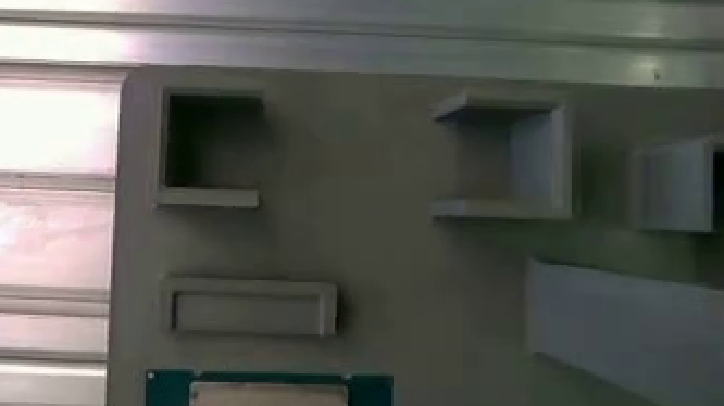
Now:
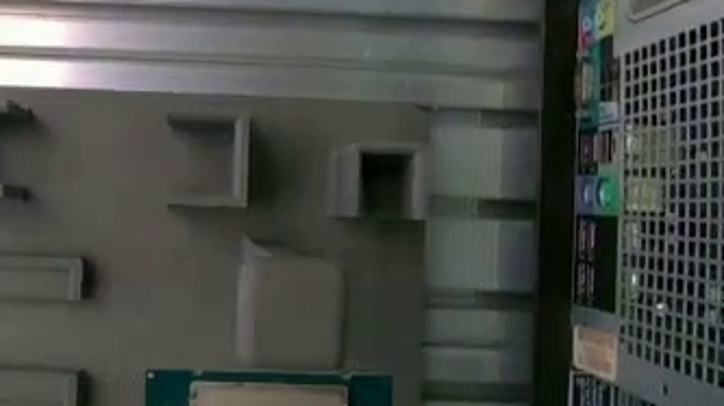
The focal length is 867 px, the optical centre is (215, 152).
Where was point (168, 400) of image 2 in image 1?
on the gripper
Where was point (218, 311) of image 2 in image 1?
[496, 349]
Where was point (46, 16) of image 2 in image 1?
out of view
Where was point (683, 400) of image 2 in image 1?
out of view
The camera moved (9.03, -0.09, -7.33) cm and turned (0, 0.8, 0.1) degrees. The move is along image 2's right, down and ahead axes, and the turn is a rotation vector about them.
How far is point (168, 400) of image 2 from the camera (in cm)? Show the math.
Same point in image 1: it moves with the camera, so can't triangulate
Depth by eye ~ 15.6 cm
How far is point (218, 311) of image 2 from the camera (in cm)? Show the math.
Same point in image 1: (496, 349)
Lens distortion: small
Without the rotation = (496, 349) rotated by (0, -0.8, -0.1) degrees = (483, 348)
Shift in x = 483 - 218 = 265 px
Pixels from centre = 483 - 215 = 268 px
Depth = (focal length * move right - pixels from centre * move ahead) / shift = (867 * 9.03 - 268 * (-7.33)) / 265 = (7829.01 - (-1964.44)) / 265 = 9793.45 / 265 = 37.0 cm
